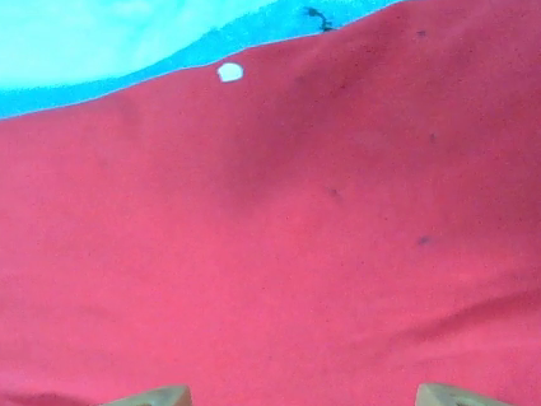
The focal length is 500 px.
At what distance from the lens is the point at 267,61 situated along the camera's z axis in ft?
0.458

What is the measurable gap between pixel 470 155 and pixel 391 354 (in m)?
0.062

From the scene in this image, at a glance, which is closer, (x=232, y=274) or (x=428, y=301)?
(x=428, y=301)

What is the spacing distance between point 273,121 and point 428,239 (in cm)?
5.4

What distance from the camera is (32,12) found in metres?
0.169

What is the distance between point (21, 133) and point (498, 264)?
163mm

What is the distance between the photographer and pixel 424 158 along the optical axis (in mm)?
128

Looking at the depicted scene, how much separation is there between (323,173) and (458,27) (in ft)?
0.164

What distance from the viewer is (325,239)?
14.5 cm

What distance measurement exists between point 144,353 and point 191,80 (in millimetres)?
99

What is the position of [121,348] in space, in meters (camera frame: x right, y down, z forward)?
(-0.055, 0.054, 0.187)

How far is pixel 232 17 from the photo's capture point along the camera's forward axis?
0.464 feet

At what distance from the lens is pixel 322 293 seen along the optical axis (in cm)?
14.9

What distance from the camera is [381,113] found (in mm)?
130

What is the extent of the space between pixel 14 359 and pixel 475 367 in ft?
0.590

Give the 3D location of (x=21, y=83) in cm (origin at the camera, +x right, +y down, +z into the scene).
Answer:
(-8.5, -4.1, 17.8)

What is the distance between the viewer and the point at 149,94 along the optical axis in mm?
158

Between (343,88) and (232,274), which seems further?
(232,274)

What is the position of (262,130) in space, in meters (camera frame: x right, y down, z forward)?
(-0.002, -0.021, 0.145)

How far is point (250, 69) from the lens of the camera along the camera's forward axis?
0.142 meters
